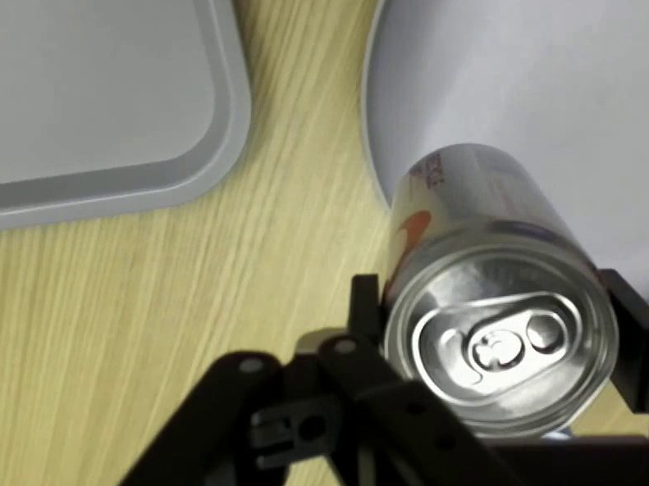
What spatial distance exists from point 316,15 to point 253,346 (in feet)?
0.657

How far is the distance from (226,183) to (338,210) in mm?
62

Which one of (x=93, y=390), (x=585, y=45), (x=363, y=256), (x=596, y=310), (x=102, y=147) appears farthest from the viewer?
(x=93, y=390)

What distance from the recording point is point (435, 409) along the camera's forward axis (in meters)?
0.091

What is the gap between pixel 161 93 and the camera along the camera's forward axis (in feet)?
1.000

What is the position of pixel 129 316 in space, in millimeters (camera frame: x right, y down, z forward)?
(-116, 44, 370)

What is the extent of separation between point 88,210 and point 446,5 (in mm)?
207

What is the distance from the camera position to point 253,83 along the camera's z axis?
0.999 feet

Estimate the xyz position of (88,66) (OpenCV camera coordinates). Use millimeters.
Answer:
(-113, -85, 300)

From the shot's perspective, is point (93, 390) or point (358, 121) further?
point (93, 390)

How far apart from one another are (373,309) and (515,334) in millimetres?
34

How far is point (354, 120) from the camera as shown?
0.313 m

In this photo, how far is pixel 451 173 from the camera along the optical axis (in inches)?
7.23

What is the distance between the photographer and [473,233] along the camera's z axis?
0.457 feet

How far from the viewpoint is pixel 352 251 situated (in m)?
0.348

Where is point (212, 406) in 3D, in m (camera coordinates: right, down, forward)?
(-0.019, 0.028, 0.105)

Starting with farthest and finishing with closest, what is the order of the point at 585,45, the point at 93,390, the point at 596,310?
the point at 93,390
the point at 585,45
the point at 596,310

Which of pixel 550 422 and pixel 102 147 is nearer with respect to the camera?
pixel 550 422

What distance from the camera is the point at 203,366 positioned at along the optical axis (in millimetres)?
387

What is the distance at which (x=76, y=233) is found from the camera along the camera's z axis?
344mm

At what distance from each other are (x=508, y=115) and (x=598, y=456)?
246mm

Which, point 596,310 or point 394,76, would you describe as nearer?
point 596,310

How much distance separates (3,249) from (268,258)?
146mm
